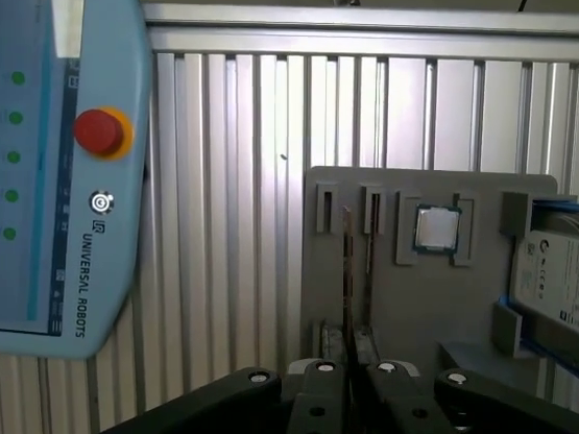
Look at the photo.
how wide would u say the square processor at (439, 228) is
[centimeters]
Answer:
roughly 3.3 centimeters
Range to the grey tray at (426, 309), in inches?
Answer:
roughly 13.4 inches
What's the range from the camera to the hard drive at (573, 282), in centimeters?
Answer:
roughly 26.3 centimeters
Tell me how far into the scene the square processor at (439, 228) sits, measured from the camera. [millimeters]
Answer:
roughly 321 millimeters
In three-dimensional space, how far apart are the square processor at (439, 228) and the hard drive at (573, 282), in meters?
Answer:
roughly 0.097 meters
